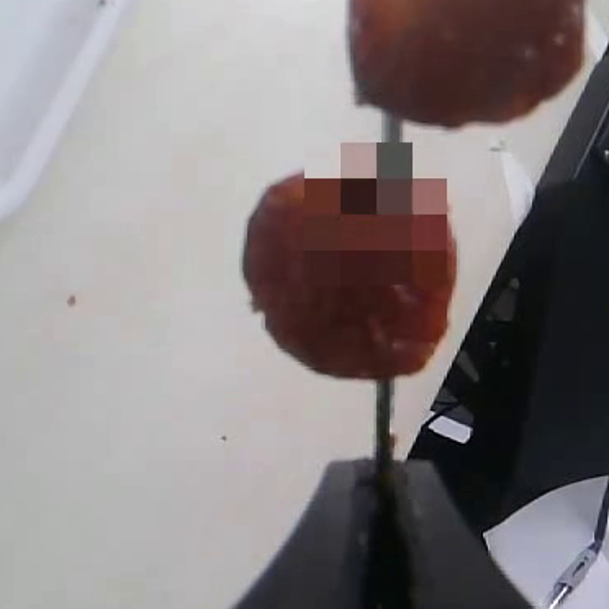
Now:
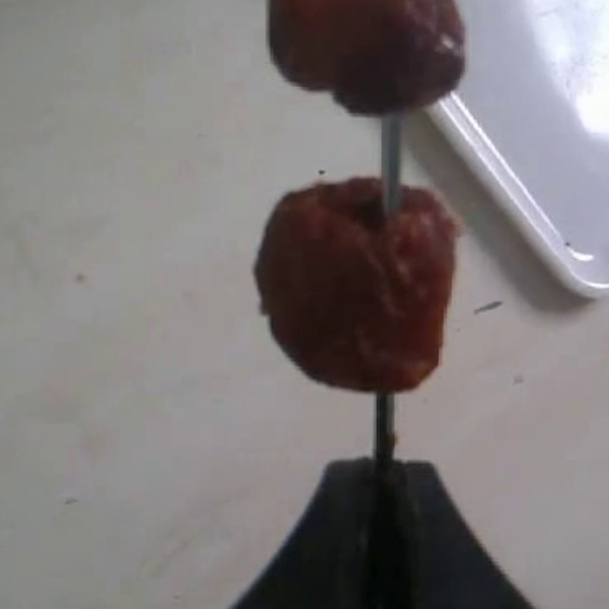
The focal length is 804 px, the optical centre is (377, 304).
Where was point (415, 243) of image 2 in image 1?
moved
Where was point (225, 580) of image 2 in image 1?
out of view
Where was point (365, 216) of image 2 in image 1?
moved
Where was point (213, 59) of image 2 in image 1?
out of view
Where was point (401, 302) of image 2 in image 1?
moved
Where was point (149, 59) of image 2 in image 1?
out of view
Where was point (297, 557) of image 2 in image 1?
on the gripper
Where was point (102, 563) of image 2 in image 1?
out of view
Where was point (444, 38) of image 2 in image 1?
moved
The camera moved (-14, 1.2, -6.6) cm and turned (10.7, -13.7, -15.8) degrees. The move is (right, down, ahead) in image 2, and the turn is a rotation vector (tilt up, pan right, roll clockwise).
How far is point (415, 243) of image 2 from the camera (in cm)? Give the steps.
Match in image 1: it moved, so can't triangulate
Depth ≈ 10.1 cm
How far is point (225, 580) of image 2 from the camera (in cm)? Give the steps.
Match in image 1: out of view, so can't triangulate
Depth ≈ 25.6 cm
